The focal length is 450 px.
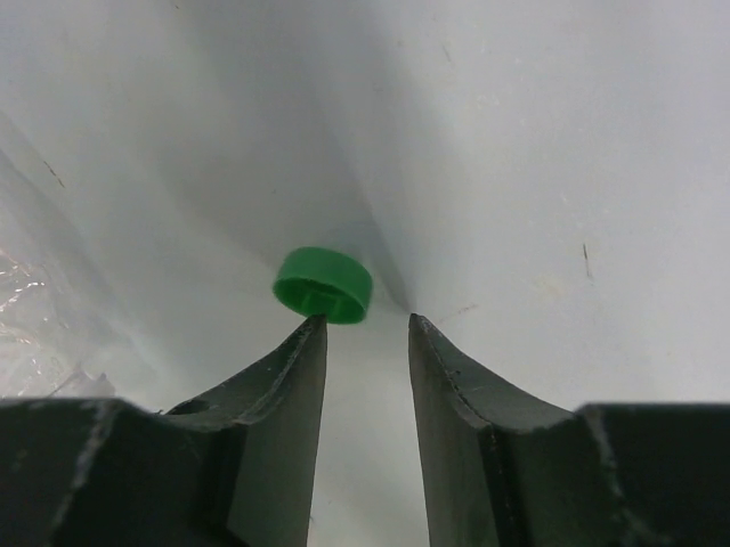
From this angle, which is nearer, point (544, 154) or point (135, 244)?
point (544, 154)

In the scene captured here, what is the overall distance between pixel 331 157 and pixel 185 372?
107 millimetres

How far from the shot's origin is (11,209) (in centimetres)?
15.5

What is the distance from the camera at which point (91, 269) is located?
163 mm

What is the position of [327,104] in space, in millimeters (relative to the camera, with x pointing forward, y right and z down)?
(130, -12, -50)

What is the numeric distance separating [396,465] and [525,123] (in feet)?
0.472

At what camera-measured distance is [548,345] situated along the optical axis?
6.18 inches

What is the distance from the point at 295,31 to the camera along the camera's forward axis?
12.3cm

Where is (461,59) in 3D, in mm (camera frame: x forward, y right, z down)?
(121, 25, -59)

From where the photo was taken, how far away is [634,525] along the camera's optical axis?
1.21 inches

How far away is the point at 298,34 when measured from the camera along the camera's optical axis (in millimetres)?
123

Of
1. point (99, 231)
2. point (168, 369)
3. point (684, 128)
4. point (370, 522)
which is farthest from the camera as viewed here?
point (370, 522)

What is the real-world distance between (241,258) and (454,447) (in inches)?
4.15

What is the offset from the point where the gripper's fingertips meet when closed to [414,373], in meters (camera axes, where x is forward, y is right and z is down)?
(-0.013, 0.015, 0.013)

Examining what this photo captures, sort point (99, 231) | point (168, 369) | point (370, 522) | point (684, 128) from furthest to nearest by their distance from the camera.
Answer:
point (370, 522)
point (168, 369)
point (99, 231)
point (684, 128)

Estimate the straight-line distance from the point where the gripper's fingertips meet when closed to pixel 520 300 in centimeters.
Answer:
5.3

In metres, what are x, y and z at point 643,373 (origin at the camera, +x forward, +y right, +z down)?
(0.158, 0.098, 0.035)

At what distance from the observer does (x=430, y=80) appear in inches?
4.90

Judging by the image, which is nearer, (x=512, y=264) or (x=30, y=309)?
(x=512, y=264)

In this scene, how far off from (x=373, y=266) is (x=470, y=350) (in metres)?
0.047

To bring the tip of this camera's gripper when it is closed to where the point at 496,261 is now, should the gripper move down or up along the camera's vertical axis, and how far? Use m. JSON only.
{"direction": "up", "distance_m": 0.022}

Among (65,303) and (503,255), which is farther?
(65,303)

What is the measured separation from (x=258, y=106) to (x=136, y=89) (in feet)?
0.125

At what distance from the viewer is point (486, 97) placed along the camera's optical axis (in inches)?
4.91

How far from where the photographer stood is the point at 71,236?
0.157 metres

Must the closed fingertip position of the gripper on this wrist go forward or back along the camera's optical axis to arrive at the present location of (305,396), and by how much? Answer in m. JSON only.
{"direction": "back", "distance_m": 0.040}

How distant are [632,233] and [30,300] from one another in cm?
21.7
